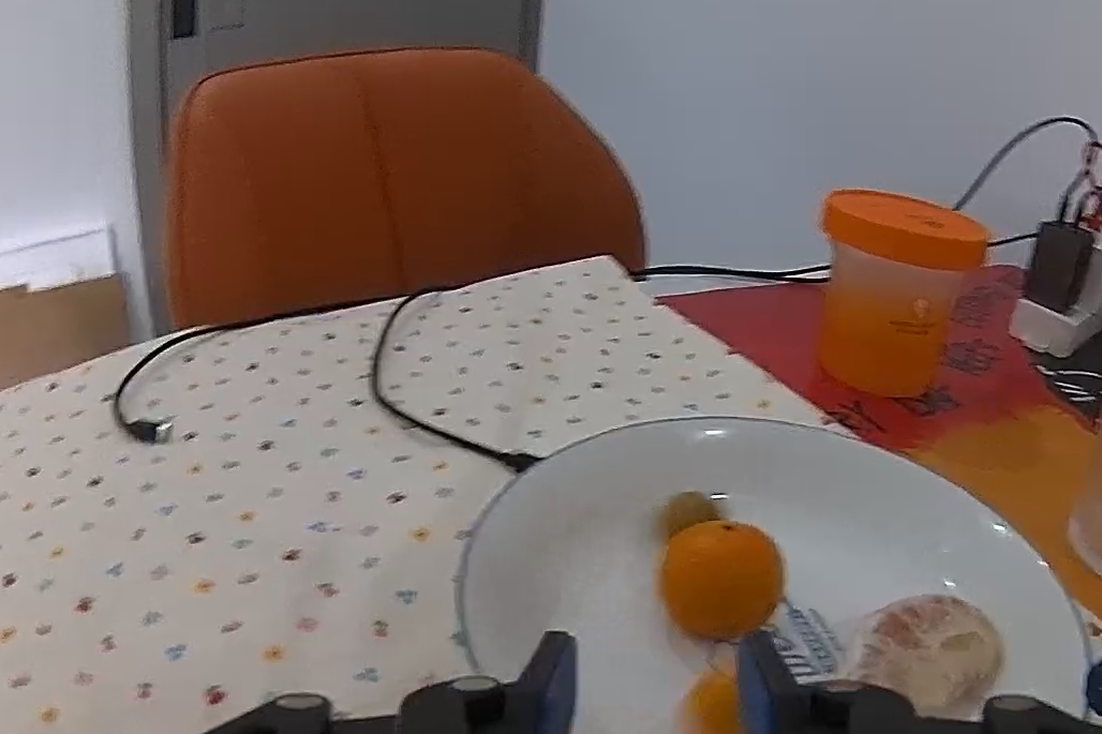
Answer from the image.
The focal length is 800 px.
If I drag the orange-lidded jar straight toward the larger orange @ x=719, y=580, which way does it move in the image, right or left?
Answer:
left
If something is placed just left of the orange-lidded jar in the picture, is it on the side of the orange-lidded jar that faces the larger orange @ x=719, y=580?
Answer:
yes
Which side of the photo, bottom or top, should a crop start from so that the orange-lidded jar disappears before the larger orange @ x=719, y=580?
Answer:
top
